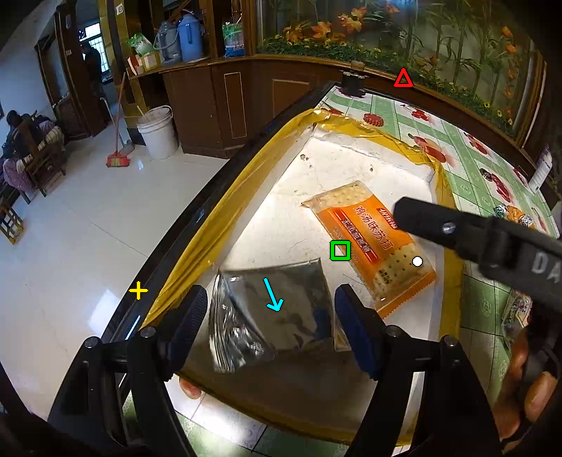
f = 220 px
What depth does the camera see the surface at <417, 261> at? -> 145 mm.
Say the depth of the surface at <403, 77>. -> 785 mm.
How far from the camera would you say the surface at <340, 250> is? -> 172 mm.
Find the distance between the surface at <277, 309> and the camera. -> 119 mm.
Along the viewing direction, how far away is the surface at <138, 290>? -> 156 mm.
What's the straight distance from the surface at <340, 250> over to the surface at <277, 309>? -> 81 mm.
